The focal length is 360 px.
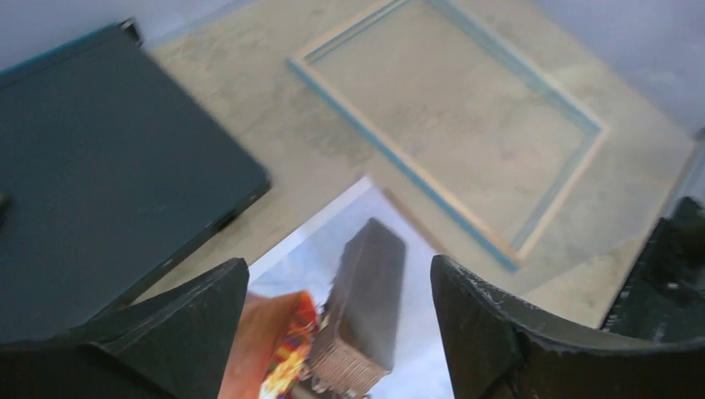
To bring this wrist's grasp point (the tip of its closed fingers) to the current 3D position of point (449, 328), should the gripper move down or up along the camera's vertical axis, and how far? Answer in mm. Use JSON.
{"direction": "down", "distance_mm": 19}

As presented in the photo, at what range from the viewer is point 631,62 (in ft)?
2.265

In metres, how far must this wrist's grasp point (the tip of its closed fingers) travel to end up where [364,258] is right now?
0.296

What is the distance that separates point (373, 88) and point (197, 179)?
0.296 m

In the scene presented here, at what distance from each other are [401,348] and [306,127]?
1.023 ft

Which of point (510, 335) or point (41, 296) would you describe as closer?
point (510, 335)

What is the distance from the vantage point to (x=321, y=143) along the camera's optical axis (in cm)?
49.4

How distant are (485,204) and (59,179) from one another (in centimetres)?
51.4

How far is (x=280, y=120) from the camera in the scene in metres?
0.494

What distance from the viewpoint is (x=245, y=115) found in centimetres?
48.4

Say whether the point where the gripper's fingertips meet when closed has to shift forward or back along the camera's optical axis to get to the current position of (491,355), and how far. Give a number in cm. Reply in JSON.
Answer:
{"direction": "back", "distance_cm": 6.1}

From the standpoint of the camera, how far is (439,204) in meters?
0.498

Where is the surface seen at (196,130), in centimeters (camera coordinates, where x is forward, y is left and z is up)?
(41.4, 18.8, 8.4)

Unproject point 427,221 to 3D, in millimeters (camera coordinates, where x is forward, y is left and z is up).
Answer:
(485, -95, -25)

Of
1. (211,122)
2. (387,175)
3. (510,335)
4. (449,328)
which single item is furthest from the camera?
(387,175)

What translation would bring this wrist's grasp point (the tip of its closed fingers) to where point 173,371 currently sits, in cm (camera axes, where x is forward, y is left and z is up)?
(-6.0, 3.8, -1.7)

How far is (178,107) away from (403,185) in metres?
0.300

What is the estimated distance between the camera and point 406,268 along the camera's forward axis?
449 mm

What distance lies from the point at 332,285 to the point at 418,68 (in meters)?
0.381

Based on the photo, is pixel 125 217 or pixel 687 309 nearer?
pixel 125 217

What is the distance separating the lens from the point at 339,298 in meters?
0.416

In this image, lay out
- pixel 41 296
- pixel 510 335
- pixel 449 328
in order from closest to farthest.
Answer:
1. pixel 510 335
2. pixel 449 328
3. pixel 41 296

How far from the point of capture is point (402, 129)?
533 millimetres

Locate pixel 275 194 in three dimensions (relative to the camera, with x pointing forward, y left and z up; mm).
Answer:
(452, 104, 10)

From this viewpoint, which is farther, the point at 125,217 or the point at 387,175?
the point at 387,175

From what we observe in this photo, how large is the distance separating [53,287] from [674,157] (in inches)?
36.34

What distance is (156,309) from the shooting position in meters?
0.087
